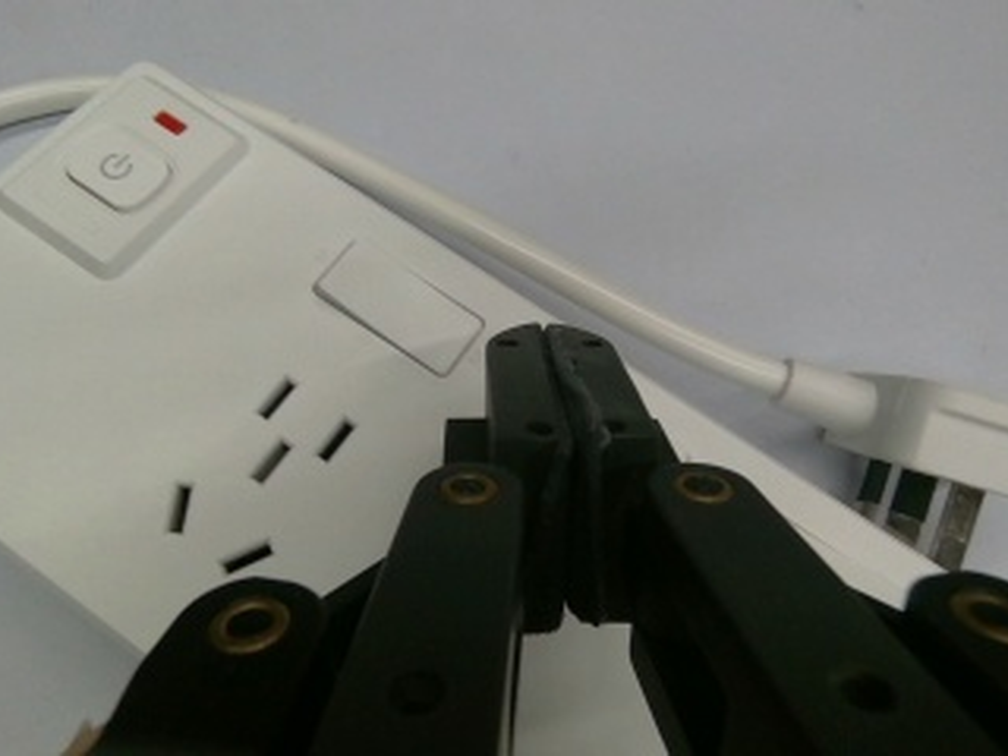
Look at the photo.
Input: The small blank rectangle length? Reply in plain English.
Output: Approximately 2.9 cm.
Input: Looking at this photo, what's the depth of the plug? Reply in plain English.
Output: Maybe 12.1 cm.
Input: Could you estimate how far the power button is from the camera? Reply in plain English.
Output: 12.5 cm, roughly.
